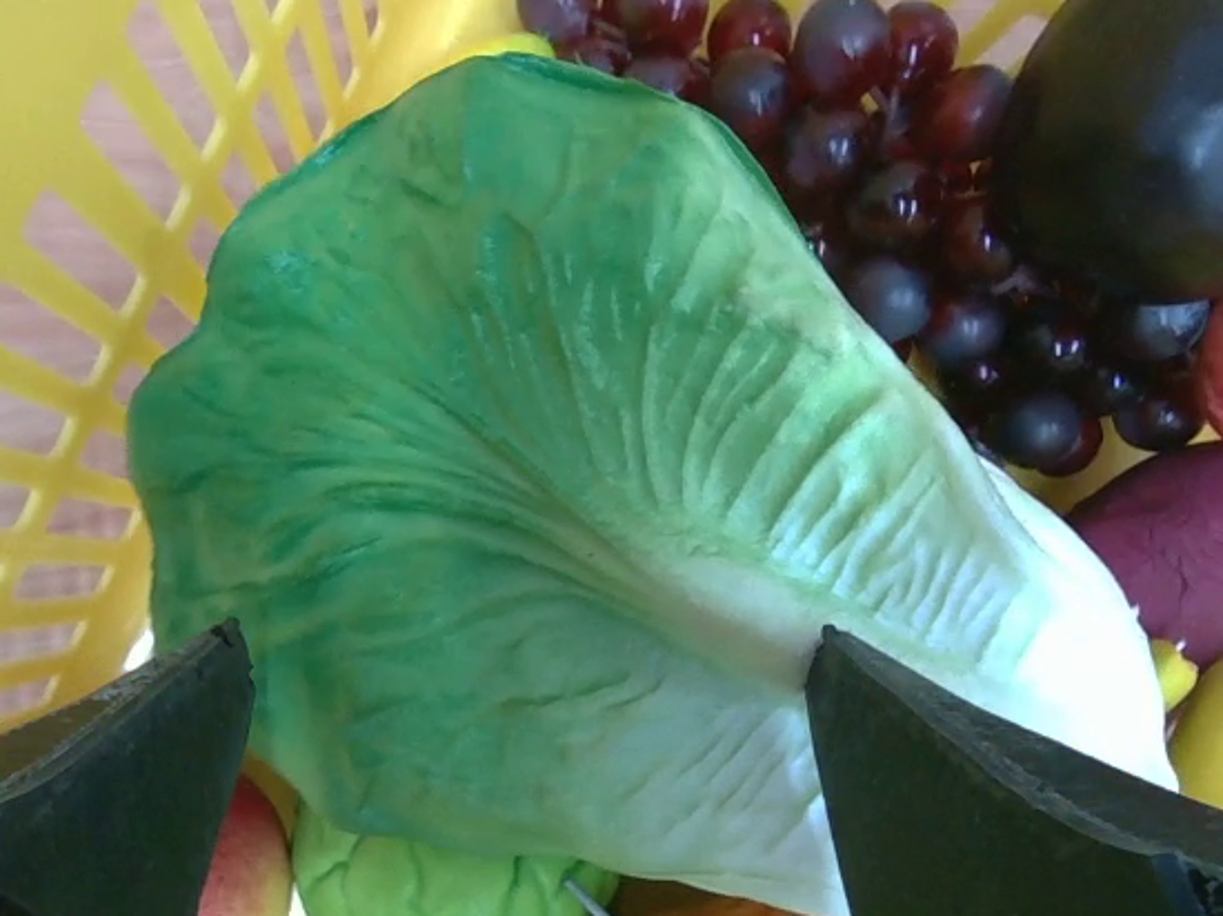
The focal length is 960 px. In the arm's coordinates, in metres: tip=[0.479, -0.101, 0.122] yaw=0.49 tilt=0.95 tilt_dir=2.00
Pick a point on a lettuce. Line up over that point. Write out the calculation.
Lettuce: at (534, 441)
Spot straight below the gripper: (528, 650)
Error right in the picture: about -0.001 m
Error up in the picture: about 0.031 m
Picture right, in the arm's axes = (cos(yaw), sin(yaw)) = (cos(0.49), sin(0.49)) = (0.882, 0.471)
Picture up, in the arm's axes = (-sin(yaw), cos(yaw)) = (-0.471, 0.882)
Move = error right * picture right + error up * picture up = -0.001 * (0.882, 0.471) + 0.031 * (-0.471, 0.882) = (-0.015, 0.027) m
Goal = tip + move = (0.479, -0.101) + (-0.015, 0.027) = (0.464, -0.074) m
Distance to move = sqrt((-0.015)^2 + 0.027^2) = 0.031 m
Lined up before the move (within 0.02 m)? 0.031 >= 0.02, so no
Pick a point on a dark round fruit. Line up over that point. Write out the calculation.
Dark round fruit: at (1199, 121)
Spot straight below the gripper: (528, 650)
Error right in the picture: about 0.113 m
Error up in the picture: about 0.091 m
Picture right, in the arm's axes = (cos(yaw), sin(yaw)) = (cos(0.49), sin(0.49)) = (0.882, 0.471)
Picture up, in the arm's axes = (-sin(yaw), cos(yaw)) = (-0.471, 0.882)
Move = error right * picture right + error up * picture up = 0.113 * (0.882, 0.471) + 0.091 * (-0.471, 0.882) = (0.057, 0.133) m
Goal = tip + move = (0.479, -0.101) + (0.057, 0.133) = (0.536, 0.032) m
Distance to move = sqrt(0.057^2 + 0.133^2) = 0.145 m
Lined up before the move (within 0.02 m)? 0.145 >= 0.02, so no
